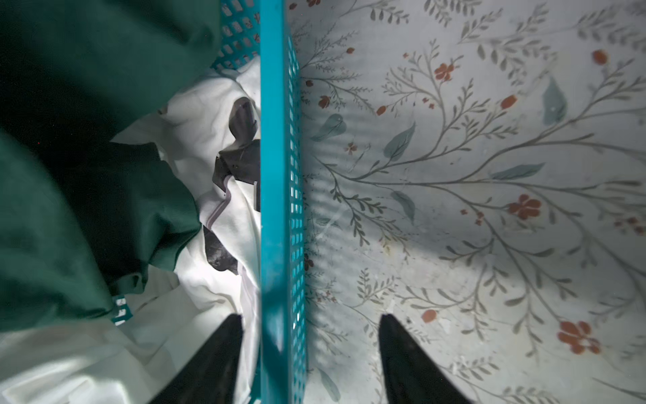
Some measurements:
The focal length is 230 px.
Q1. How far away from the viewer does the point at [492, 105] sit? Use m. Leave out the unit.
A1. 0.160

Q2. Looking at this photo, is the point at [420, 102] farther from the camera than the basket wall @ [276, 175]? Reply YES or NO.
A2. YES

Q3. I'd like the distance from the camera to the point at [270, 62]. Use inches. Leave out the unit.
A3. 4.2

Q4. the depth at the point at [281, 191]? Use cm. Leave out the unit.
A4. 9.9

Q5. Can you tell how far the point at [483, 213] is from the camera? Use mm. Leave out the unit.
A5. 157

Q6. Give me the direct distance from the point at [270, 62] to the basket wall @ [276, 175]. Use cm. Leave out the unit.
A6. 5.2

